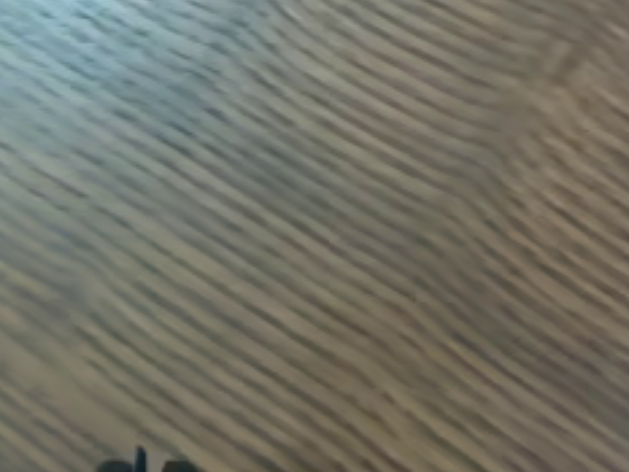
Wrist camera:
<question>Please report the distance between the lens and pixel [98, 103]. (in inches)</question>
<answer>4.9</answer>
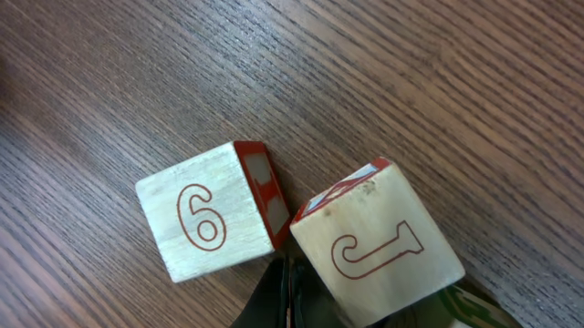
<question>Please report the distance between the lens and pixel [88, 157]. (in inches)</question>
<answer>4.5</answer>
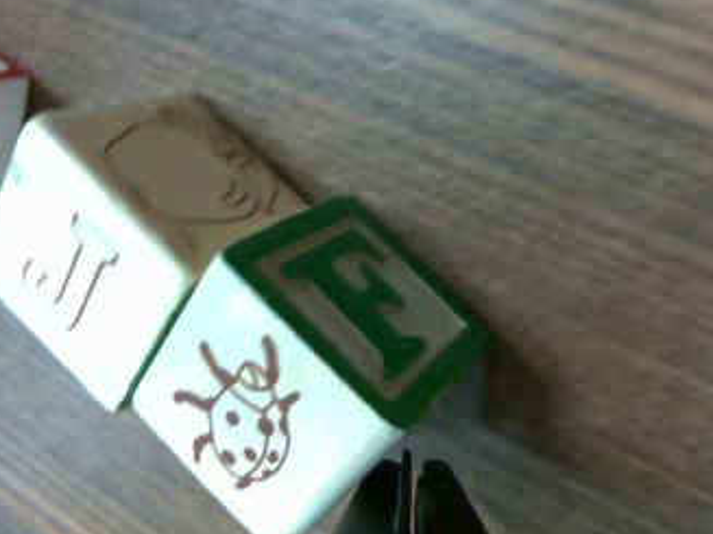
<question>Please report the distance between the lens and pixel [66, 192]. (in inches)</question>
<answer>3.7</answer>
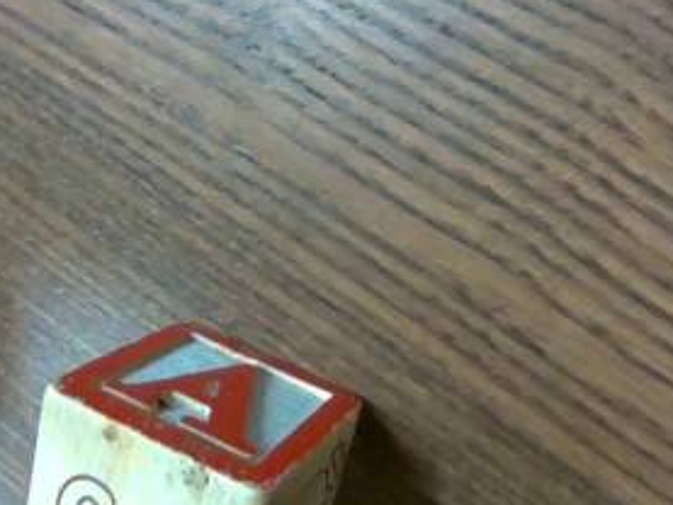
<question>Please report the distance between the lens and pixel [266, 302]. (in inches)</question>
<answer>4.4</answer>
